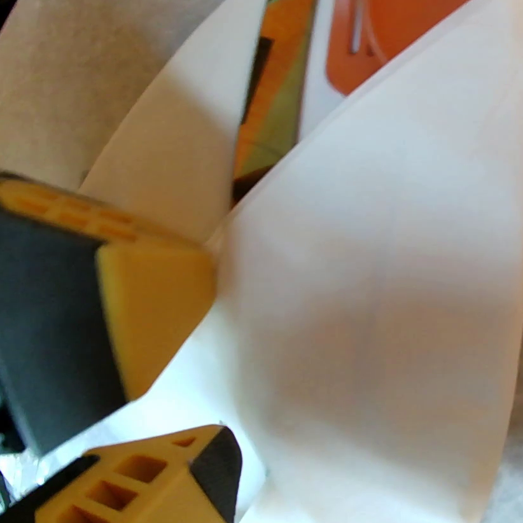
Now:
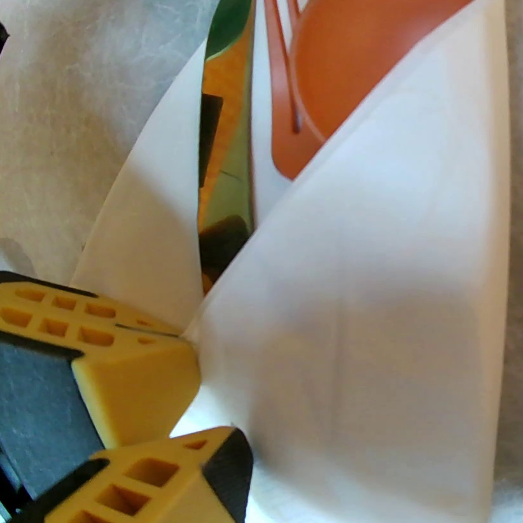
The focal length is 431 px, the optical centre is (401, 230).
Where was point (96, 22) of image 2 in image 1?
out of view
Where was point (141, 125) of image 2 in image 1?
[181, 36]
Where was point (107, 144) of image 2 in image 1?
[139, 54]
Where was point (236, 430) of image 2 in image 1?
on the gripper
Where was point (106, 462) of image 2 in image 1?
on the gripper
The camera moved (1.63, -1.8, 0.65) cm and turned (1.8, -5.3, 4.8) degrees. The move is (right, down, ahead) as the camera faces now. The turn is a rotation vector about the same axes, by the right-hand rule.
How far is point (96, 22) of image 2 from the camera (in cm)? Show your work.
Match in image 1: out of view, so can't triangulate
Estimated depth ≈ 10.7 cm
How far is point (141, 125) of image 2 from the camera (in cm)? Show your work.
Match in image 1: (181, 36)
Lens distortion: too large to triangulate
Estimated depth ≈ 10.4 cm
